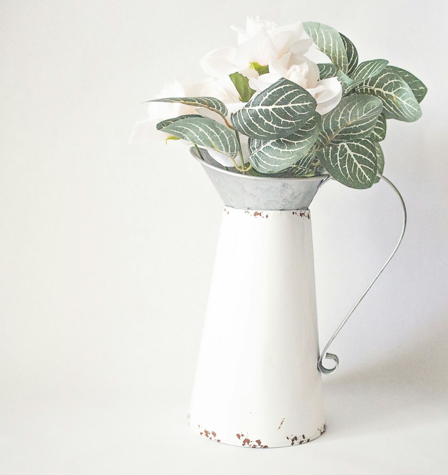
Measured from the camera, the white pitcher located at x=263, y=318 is 34.2 inches away.
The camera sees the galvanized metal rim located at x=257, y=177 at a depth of 32.9 inches.
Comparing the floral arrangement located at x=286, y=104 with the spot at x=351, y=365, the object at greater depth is the spot at x=351, y=365.
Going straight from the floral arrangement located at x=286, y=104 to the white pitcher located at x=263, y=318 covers 8.5 inches.
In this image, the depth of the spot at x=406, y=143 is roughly 44.0 inches.
